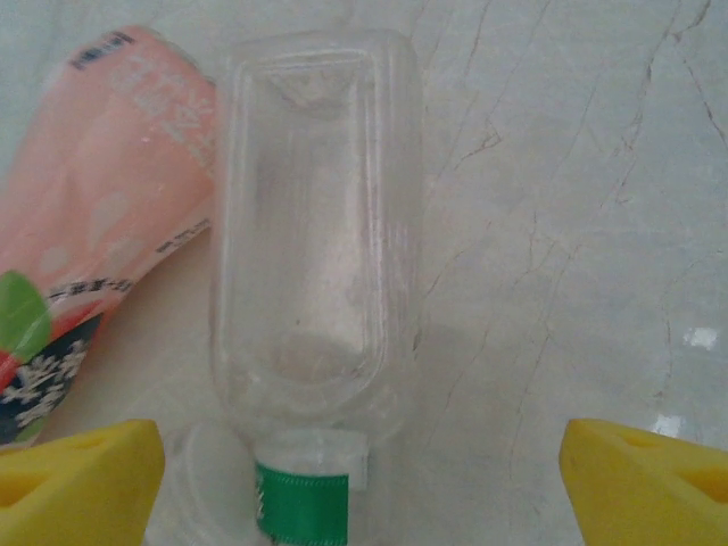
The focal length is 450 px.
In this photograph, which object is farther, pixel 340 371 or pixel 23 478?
pixel 340 371

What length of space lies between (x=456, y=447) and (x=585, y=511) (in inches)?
2.71

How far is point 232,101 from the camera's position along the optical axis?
130 mm

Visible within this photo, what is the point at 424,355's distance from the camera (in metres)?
0.158

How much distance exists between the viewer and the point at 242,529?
12.0 centimetres

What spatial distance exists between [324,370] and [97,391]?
0.364 feet

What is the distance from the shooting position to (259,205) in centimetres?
12.6

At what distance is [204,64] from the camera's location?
0.194m

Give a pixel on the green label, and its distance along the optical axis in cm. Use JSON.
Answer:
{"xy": [303, 505], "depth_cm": 11.4}

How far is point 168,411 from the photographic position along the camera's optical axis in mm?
168

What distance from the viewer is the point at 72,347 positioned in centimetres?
14.1

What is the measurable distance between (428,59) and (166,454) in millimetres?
168

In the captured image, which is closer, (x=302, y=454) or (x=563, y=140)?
(x=302, y=454)

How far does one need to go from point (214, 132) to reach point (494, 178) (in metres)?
0.099

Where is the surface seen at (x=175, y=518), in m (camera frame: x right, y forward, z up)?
(-0.047, 0.115, -0.063)

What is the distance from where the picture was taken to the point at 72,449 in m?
0.076

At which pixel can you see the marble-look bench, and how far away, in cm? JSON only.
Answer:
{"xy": [592, 205], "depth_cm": 15.9}

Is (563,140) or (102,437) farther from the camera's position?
(563,140)

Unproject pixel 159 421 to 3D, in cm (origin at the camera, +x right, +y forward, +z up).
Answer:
(-7.5, 16.9, -5.6)
